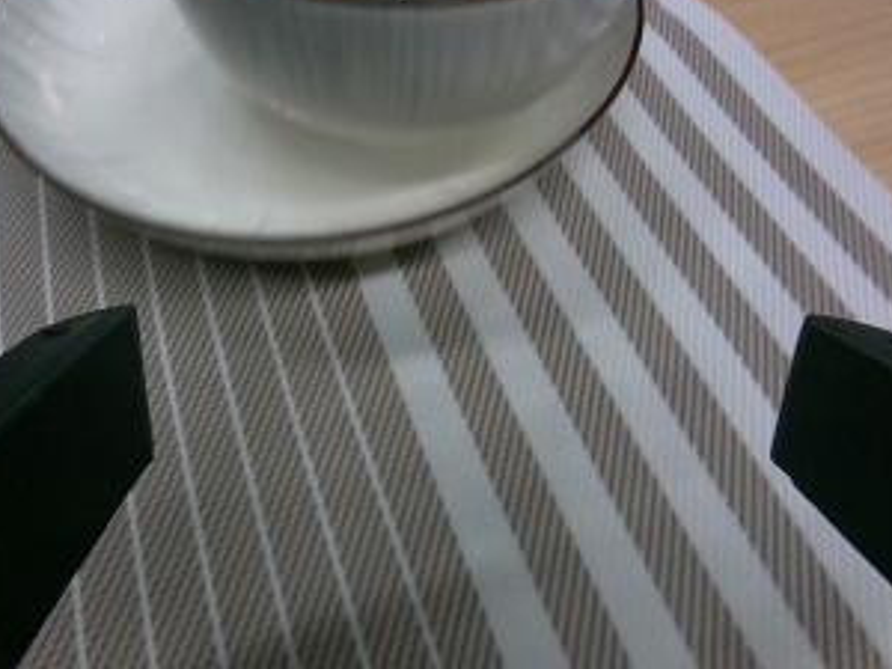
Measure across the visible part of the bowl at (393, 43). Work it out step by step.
Real span: about 8.2 cm
Edge pixels: (206, 41), (596, 41)
Apparent span = 596 - 206 = 390 px
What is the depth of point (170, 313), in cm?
16.2
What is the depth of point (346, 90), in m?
0.128
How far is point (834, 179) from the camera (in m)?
0.184
